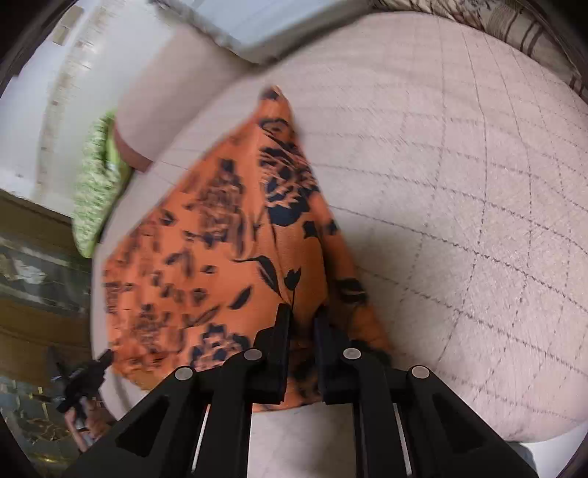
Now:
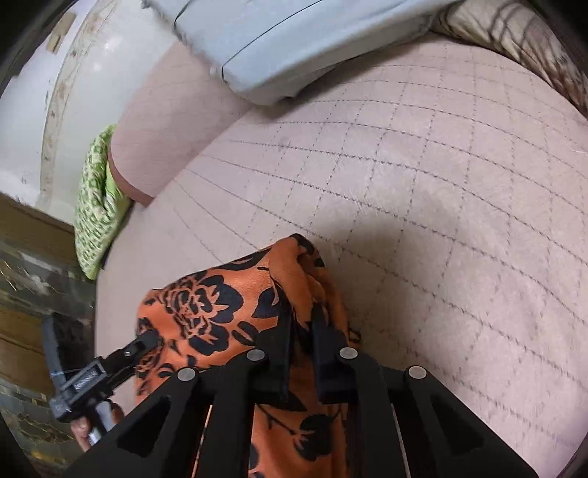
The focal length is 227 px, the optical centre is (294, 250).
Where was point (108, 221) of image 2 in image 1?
[111, 186]
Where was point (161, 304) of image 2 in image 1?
moved
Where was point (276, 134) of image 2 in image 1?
[263, 81]
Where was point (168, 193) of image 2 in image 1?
[170, 149]
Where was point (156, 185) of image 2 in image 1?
[156, 149]
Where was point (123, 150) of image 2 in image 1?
[129, 120]
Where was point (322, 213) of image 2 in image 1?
[296, 101]
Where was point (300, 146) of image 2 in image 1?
[280, 80]
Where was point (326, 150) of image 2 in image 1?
[297, 77]
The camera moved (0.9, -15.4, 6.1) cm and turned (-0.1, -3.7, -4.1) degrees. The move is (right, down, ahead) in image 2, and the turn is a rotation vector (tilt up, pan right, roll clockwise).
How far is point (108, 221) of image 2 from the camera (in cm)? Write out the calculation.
Match in image 1: (111, 186)
Lens distortion: too large to triangulate
Depth by eye ≈ 48.1 cm
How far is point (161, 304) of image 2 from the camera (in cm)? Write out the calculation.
Match in image 1: it moved, so can't triangulate
Depth by eye ≈ 14.5 cm
